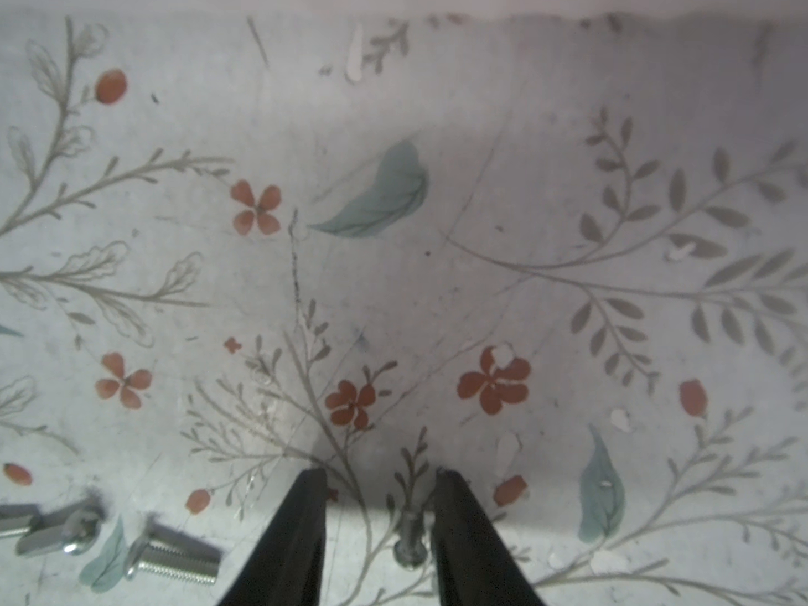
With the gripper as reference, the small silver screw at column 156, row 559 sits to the left.
